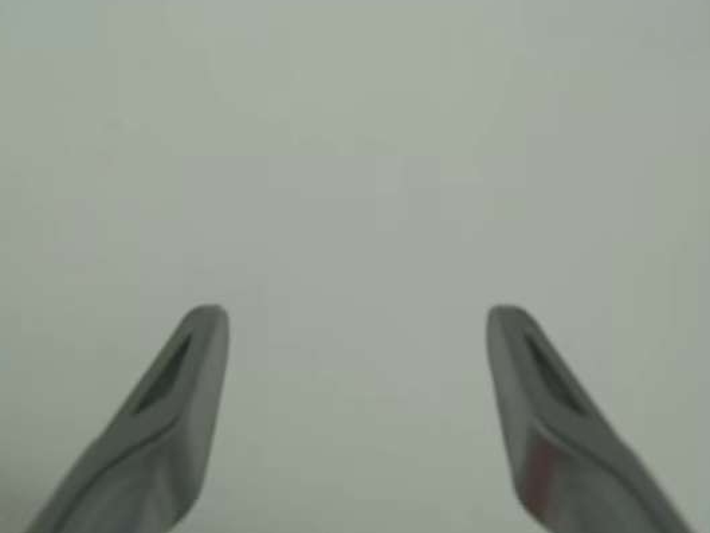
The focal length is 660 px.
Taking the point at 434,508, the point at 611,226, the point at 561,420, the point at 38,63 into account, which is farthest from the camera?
the point at 38,63

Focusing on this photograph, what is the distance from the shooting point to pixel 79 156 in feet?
2.010

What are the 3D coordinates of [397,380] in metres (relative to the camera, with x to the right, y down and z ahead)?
(0.036, 0.098, 0.561)

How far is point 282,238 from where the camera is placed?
0.574 meters

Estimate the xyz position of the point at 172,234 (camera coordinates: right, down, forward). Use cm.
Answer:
(-16.7, -3.0, 59.7)

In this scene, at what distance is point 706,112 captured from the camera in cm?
48.9

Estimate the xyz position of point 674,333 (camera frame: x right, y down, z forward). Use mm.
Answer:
(248, 52, 508)

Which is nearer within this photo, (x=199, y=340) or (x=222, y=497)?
(x=199, y=340)

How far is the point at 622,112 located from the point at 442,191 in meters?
0.148

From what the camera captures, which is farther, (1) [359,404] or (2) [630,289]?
(1) [359,404]

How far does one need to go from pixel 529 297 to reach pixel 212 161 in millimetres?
297

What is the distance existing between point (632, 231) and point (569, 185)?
60 millimetres

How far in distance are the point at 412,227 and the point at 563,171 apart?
127 millimetres

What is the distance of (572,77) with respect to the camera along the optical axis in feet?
1.669

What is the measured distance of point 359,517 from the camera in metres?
0.580

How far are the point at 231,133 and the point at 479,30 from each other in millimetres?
225

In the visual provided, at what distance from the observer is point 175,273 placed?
600mm

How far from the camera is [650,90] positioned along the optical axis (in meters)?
0.497

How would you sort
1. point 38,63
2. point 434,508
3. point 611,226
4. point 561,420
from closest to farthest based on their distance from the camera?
point 561,420, point 611,226, point 434,508, point 38,63

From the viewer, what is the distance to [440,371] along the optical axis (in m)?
0.552

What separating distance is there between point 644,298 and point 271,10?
386 millimetres

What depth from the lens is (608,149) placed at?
1.665 ft

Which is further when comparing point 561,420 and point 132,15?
point 132,15
